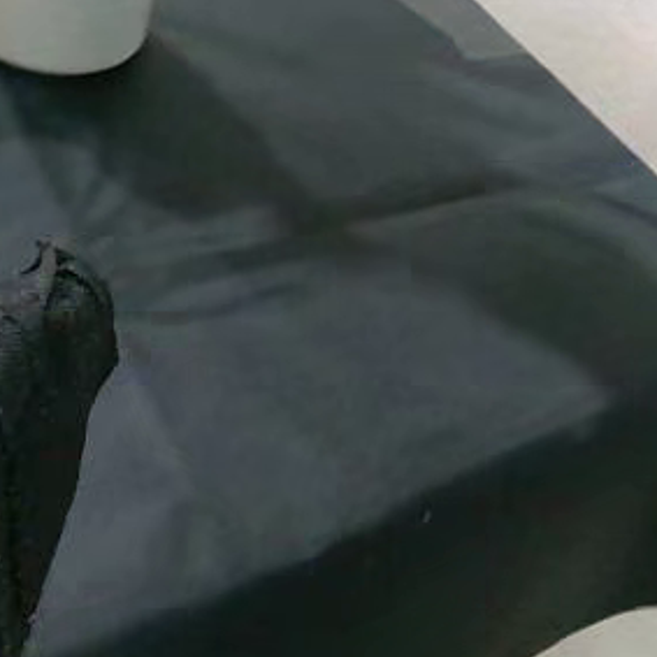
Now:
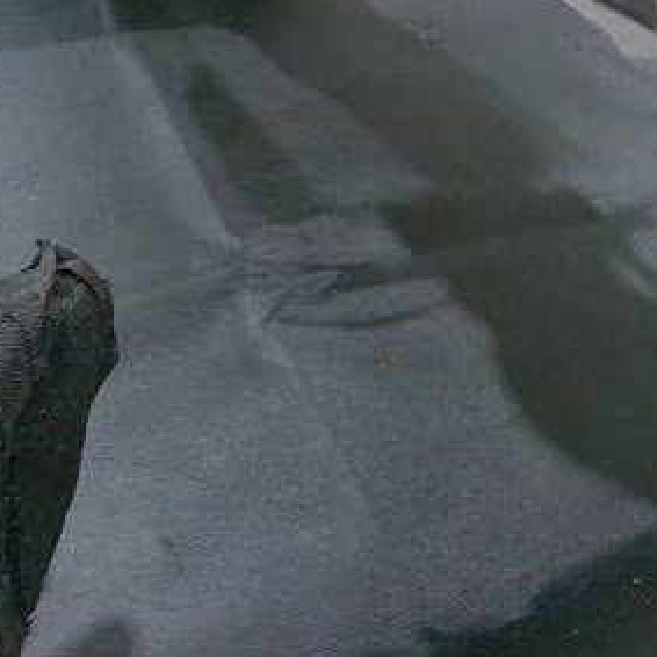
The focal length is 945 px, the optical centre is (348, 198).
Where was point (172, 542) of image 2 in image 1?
out of view
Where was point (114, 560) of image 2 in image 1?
out of view
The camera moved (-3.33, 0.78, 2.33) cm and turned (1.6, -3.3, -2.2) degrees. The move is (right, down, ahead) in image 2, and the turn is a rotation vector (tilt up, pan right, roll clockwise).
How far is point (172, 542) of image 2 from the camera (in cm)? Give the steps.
Match in image 1: out of view, so can't triangulate
Estimated depth ~ 16.9 cm
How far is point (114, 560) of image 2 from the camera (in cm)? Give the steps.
Match in image 1: out of view, so can't triangulate
Estimated depth ~ 16.4 cm
